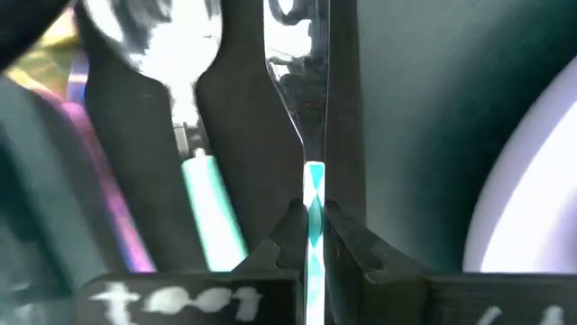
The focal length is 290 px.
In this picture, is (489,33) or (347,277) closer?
(347,277)

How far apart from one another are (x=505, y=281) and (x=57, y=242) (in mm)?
163

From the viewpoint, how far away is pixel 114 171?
12.1cm

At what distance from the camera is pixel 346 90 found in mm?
118

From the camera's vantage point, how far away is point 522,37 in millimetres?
120

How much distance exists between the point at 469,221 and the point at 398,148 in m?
0.060

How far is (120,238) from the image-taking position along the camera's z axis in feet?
0.435

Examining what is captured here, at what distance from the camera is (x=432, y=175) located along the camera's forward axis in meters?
0.139

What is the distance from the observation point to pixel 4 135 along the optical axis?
0.365 ft

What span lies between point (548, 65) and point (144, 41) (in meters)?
0.165

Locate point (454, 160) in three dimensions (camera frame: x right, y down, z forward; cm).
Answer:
(7.8, -0.2, 13.7)

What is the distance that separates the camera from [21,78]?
102mm

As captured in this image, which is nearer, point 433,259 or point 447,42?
point 447,42

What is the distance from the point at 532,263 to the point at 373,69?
0.441ft

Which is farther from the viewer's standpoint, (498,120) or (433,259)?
(433,259)

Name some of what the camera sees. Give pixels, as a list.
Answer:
- thin striped knife [313, 194]

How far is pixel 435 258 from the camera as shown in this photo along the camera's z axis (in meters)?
0.158

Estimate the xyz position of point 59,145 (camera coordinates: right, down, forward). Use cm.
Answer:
(-9.2, -0.8, 11.5)
